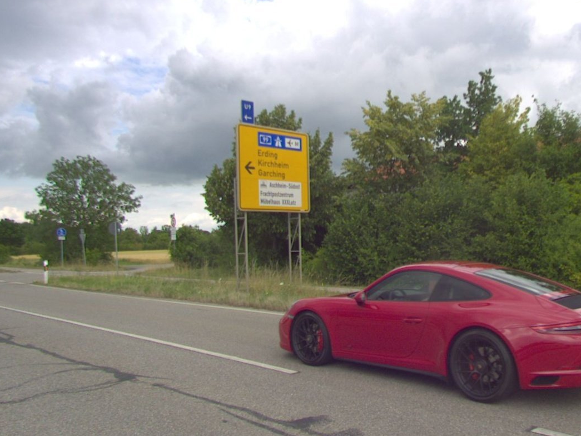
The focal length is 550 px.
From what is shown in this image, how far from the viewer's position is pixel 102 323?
37.4ft

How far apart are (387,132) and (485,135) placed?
440cm

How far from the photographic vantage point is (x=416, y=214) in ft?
63.2

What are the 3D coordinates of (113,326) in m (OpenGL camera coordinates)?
(-3.25, -1.98, -10.87)

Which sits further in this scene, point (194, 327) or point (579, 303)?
point (194, 327)

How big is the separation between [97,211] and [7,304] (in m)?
32.1

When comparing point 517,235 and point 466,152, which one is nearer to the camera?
point 517,235

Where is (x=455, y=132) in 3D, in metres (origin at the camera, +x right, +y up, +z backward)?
(8.05, 4.06, -26.41)

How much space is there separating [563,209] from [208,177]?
17.5 metres

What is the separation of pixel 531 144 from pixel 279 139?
984 centimetres

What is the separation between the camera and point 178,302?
15702 millimetres

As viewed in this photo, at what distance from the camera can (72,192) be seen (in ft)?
149

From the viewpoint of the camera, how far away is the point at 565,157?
1967 centimetres

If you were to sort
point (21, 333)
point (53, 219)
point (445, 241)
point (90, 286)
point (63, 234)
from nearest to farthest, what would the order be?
point (21, 333)
point (445, 241)
point (90, 286)
point (63, 234)
point (53, 219)

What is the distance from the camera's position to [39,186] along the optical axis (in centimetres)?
4741

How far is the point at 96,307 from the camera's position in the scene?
14.8 metres

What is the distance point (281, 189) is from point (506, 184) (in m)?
9.28

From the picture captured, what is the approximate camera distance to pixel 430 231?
60.1 ft

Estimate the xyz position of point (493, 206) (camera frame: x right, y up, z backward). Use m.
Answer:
(6.50, 0.38, -17.05)

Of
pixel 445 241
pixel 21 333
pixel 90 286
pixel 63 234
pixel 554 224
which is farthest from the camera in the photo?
pixel 63 234

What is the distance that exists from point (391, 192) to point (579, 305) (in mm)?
18218

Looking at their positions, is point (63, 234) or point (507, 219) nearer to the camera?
point (507, 219)

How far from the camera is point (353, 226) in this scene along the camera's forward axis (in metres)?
21.1
